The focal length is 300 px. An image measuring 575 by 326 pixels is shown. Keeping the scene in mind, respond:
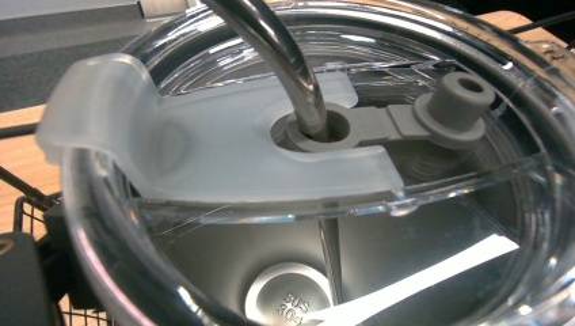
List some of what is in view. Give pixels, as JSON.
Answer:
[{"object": "lidded steel tumbler", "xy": [326, 224]}]

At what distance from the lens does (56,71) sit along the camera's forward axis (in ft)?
3.934

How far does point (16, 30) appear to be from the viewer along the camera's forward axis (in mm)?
1333

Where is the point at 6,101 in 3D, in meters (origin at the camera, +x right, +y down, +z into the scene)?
(-1.052, -0.232, 1.094)

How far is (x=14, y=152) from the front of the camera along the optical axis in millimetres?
238

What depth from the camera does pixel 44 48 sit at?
1.277 m

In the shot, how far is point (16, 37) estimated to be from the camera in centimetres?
130.5

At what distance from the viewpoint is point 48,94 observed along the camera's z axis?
1126mm

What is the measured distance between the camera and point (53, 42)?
4.264ft

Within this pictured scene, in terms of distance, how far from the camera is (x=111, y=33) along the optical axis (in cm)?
136.1

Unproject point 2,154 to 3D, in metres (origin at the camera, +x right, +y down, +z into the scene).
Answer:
(-0.231, -0.007, 0.236)
